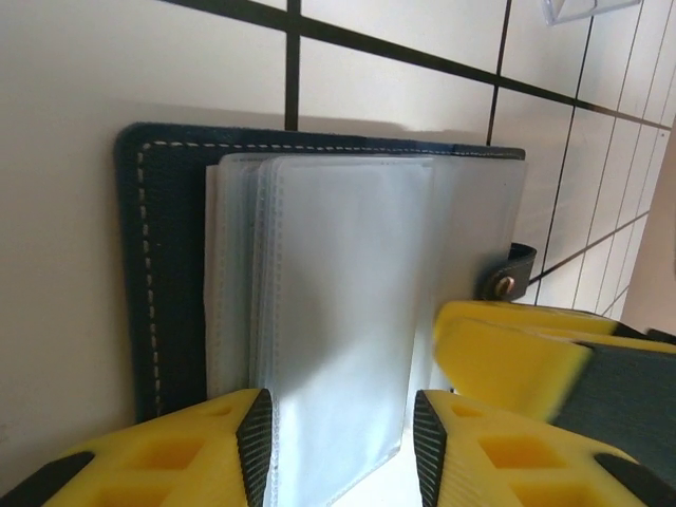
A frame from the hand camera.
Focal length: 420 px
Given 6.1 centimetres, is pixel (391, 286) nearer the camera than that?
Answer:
No.
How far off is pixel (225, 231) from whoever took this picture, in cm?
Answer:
7.6 centimetres.
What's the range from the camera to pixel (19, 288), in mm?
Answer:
63 millimetres.
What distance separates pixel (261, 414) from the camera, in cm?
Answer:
8.6 centimetres.
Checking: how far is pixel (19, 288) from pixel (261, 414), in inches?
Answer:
1.9 inches.
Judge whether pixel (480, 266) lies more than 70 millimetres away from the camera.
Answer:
Yes.
